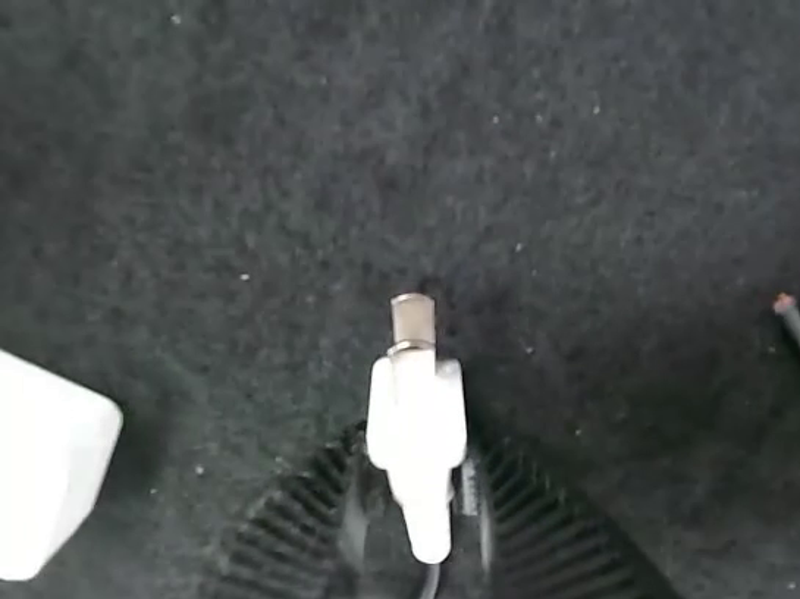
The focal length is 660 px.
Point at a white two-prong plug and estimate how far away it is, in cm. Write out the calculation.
Position in the image: (414, 417)
Edges: (367, 428), (466, 428)
Size in pixels = 466 − 367 = 99 px
Actual size ≈ 1.6 cm
Depth = focal length × actual size ÷ size in pixels = 660 × 1.6 ÷ 99 = 10.7 cm
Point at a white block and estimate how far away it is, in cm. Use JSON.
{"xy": [46, 463], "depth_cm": 10.9}
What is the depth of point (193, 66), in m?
0.089
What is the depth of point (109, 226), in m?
0.100
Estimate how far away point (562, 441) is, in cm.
11.4
